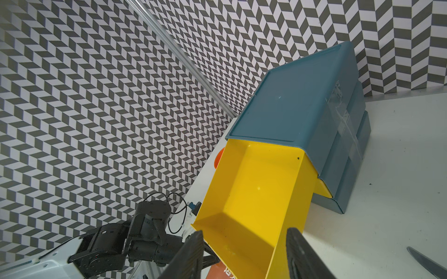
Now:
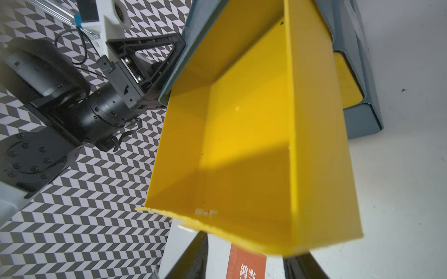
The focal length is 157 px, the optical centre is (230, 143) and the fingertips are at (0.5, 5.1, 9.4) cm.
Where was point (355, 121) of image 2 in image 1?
[329, 204]
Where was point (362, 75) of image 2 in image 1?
[338, 183]
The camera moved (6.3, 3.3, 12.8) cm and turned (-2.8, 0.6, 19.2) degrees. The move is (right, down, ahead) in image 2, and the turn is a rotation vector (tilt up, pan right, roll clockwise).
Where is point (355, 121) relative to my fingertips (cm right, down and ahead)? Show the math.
In image 1: (329, 204)
Lens distortion: small, but non-square pixels can throw off triangulation
Estimated depth ≈ 19.3 cm
Right of the camera ≈ 15.4 cm
Down from the camera ≈ -2.5 cm
Offset = (right, down, depth) − fingertips = (15.4, -2.5, 19.3) − (0.5, 5.1, 9.4) = (14.9, -7.6, 9.9) cm
Is that point where the fingertips would close? no
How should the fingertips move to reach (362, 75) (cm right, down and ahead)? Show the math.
In image 1: (338, 183)
Lens distortion: small, but non-square pixels can throw off triangulation
Estimated depth ≈ 14.8 cm
Right of the camera ≈ 12.5 cm
Down from the camera ≈ -6.1 cm
Offset = (right, down, depth) − fingertips = (12.5, -6.1, 14.8) − (0.5, 5.1, 9.4) = (12.0, -11.2, 5.4) cm
Is that point where the fingertips would close? no
